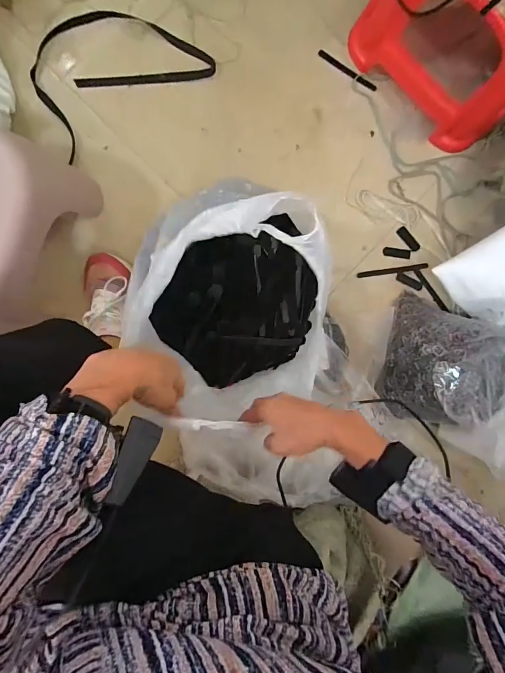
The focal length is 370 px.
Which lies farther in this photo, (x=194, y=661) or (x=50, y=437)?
(x=50, y=437)

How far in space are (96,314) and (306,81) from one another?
565mm

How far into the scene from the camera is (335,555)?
0.522 m

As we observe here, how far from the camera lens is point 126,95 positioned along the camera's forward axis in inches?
26.04

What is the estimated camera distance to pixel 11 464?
0.229 m

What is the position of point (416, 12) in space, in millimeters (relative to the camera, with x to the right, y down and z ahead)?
(247, -489, 559)

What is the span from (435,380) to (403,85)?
520mm

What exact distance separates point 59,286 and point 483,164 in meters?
0.825

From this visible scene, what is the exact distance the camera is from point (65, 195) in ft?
2.057

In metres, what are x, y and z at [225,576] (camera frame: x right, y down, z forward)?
(-0.022, 0.193, 0.298)

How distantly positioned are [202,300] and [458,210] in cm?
56.2

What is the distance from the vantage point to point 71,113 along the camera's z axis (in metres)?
0.643

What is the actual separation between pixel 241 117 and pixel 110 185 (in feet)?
0.882

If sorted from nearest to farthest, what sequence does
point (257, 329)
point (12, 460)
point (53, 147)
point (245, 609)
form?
point (12, 460) < point (245, 609) < point (257, 329) < point (53, 147)

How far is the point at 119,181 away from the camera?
26.11 inches

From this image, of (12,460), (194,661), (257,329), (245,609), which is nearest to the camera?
(194,661)

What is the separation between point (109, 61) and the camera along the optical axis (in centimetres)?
65.3

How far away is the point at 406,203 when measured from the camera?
2.344 feet

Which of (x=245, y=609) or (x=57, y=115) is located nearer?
(x=245, y=609)

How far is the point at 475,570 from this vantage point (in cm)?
29.0

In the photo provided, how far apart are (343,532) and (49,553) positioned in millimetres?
461

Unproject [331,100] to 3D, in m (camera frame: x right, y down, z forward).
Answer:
(0.148, -0.441, 0.691)

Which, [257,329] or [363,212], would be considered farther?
[363,212]
